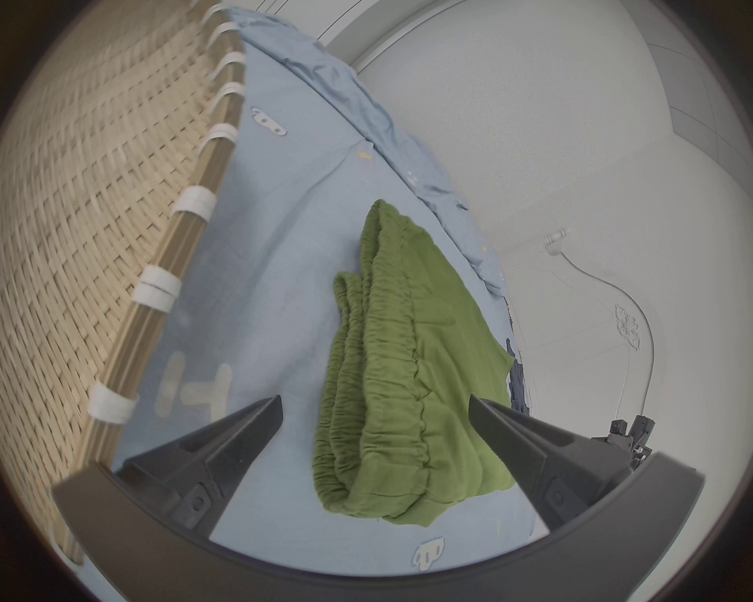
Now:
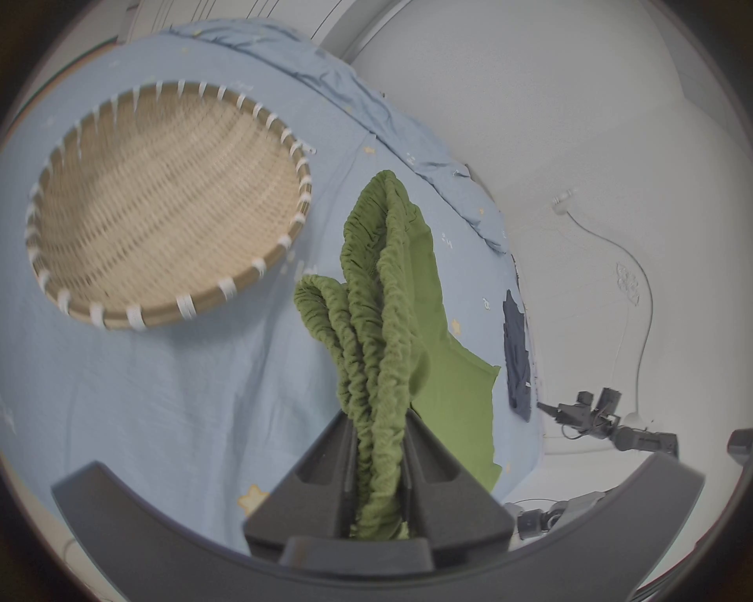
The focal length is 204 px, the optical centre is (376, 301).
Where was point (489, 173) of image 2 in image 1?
[479, 211]
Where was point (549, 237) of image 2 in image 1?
[543, 279]
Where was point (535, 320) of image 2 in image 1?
[529, 370]
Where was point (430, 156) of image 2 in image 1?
[434, 180]
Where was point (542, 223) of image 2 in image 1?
[535, 265]
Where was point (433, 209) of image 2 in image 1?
[438, 243]
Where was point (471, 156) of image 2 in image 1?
[462, 192]
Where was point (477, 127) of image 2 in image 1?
[471, 162]
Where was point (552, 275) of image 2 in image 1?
[548, 320]
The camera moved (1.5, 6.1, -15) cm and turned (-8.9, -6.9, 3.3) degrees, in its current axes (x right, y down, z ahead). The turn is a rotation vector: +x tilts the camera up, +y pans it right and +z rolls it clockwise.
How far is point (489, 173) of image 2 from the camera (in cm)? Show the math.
Same point in image 1: (479, 211)
Lens distortion: too large to triangulate
Depth by eye ≈ 136.5 cm
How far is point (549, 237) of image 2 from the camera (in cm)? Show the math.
Same point in image 1: (543, 279)
Lens distortion: too large to triangulate
Depth by eye ≈ 93.8 cm
